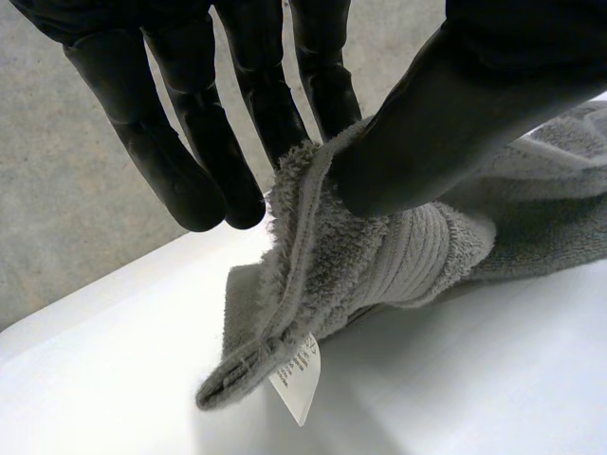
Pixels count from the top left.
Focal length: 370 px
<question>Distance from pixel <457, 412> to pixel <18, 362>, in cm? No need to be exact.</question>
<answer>The straight-line distance between pixel <18, 362> and pixel <457, 412> is 52 centimeters.</answer>
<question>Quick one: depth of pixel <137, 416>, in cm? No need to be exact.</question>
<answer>In this image, the depth of pixel <137, 416> is roughly 29 centimeters.</answer>
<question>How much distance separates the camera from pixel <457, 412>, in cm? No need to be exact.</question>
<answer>In this image, the depth of pixel <457, 412> is roughly 20 centimeters.</answer>
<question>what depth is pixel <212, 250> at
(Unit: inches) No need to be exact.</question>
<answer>Pixel <212, 250> appears at a camera distance of 22 inches.</answer>
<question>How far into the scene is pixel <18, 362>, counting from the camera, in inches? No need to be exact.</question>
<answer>Seen from the camera, pixel <18, 362> lies at a depth of 18 inches.</answer>
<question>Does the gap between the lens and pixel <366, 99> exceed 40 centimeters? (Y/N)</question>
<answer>Y</answer>
